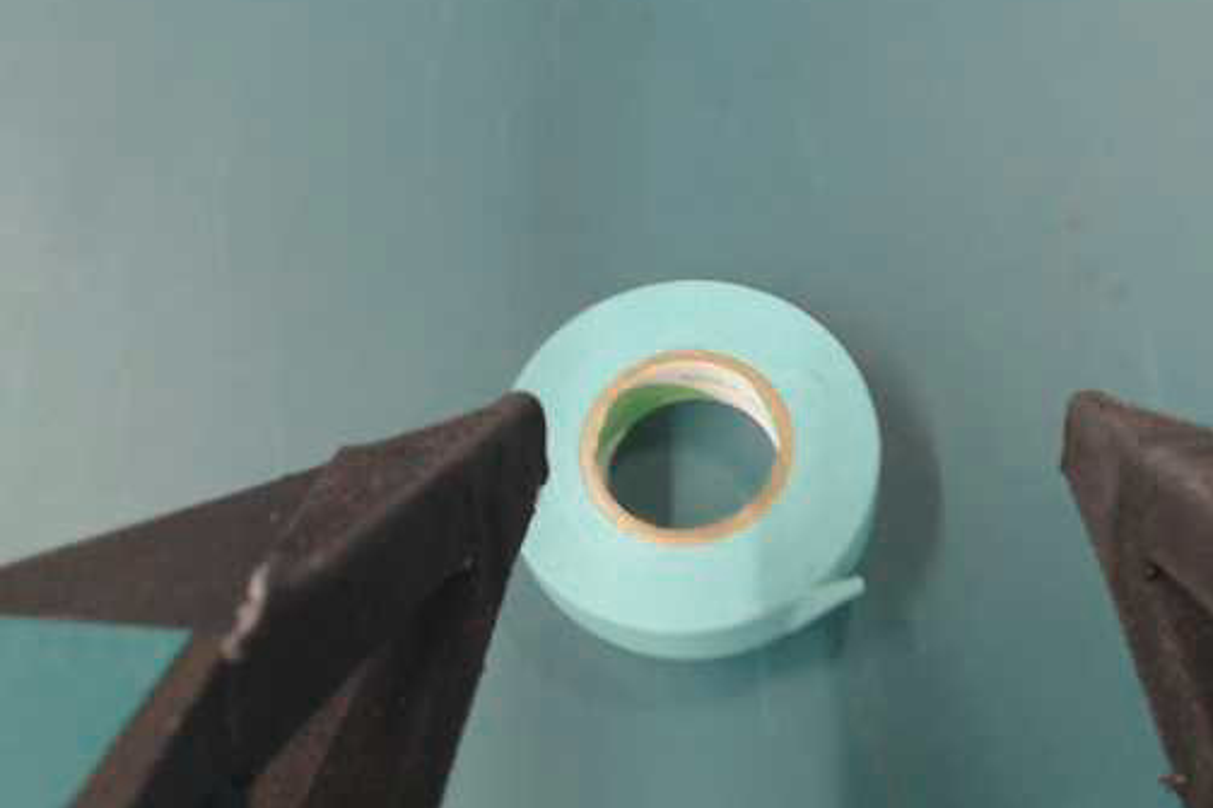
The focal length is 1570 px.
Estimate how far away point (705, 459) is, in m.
0.227
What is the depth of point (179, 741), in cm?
8.1
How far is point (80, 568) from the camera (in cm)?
9.8
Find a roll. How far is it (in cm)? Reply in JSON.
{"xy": [715, 589], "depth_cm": 20.5}
